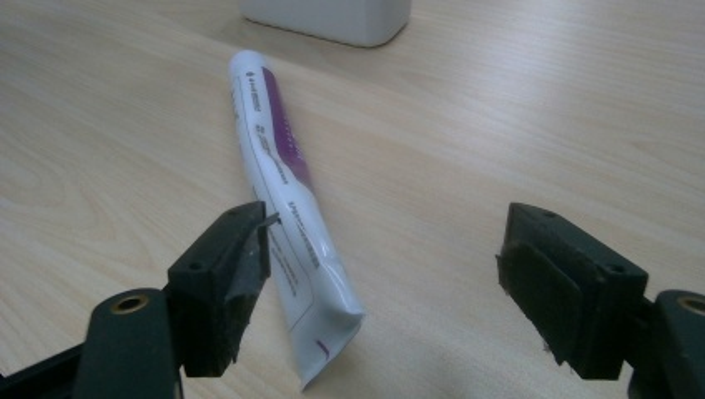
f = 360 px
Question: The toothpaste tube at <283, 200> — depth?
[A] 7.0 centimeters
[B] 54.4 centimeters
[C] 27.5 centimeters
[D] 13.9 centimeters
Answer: D

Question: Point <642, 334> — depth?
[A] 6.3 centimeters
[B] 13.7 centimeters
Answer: A

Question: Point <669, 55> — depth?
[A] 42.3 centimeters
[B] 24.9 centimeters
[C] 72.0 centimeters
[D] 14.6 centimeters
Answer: B

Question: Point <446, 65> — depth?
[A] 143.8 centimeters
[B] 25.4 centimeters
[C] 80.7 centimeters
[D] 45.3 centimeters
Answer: B

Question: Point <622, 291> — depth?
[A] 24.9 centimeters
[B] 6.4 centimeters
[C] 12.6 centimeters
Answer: B

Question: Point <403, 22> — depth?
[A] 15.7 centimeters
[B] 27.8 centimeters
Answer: B

